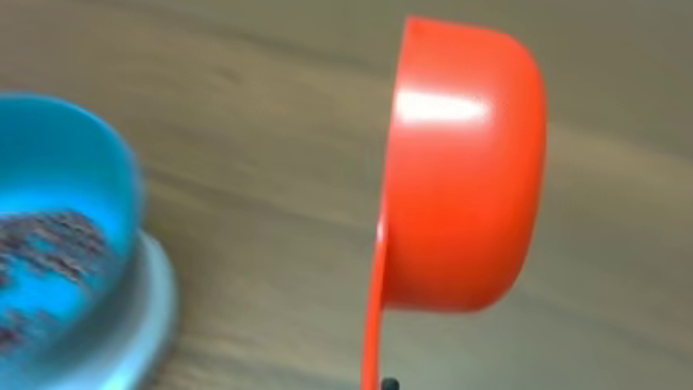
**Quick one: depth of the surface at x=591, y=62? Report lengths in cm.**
48.5

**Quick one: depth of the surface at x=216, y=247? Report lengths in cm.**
40.0

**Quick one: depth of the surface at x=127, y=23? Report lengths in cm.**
55.9

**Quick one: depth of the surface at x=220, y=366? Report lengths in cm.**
34.5

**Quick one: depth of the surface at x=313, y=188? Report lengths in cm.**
42.9

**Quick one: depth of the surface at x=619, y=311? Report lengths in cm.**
35.6

